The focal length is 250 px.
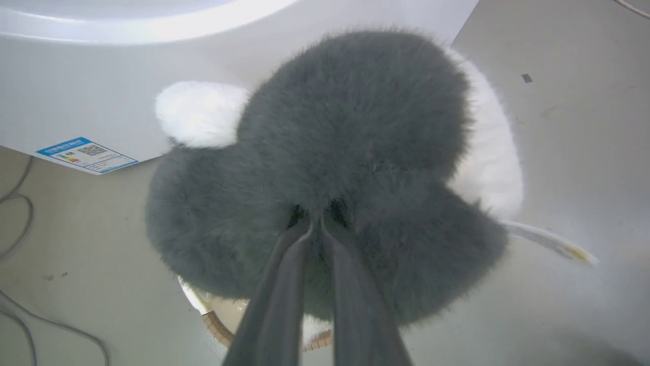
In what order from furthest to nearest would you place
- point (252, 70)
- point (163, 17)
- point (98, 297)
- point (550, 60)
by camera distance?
point (550, 60)
point (98, 297)
point (252, 70)
point (163, 17)

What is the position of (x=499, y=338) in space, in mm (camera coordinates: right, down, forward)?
(263, 237, 351)

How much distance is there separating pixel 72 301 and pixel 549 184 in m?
0.828

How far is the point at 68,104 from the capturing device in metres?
0.248

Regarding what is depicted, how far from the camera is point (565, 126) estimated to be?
447 millimetres

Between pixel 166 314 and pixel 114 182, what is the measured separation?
251 mm

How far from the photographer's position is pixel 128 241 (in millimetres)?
408

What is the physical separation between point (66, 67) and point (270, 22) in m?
0.187

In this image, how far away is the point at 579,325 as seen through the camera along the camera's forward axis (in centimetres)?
35.0

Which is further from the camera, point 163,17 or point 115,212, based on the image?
point 115,212

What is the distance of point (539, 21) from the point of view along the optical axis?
51.6cm

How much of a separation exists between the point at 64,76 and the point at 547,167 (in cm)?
67.8

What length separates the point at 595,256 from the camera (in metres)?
0.377

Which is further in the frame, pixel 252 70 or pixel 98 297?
pixel 98 297

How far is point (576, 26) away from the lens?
0.510 meters

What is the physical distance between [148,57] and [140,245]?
32.2 cm

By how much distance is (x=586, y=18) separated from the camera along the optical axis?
51.5 cm

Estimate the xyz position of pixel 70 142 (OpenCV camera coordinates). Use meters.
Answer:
(-0.322, -0.046, 0.303)

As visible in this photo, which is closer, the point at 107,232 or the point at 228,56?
the point at 228,56

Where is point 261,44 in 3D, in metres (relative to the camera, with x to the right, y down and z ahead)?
(-0.062, -0.135, 0.248)

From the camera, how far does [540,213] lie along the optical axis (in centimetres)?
40.1

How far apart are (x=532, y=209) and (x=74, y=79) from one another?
2.078 ft

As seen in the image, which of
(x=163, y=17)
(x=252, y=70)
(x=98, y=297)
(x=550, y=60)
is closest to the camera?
(x=163, y=17)
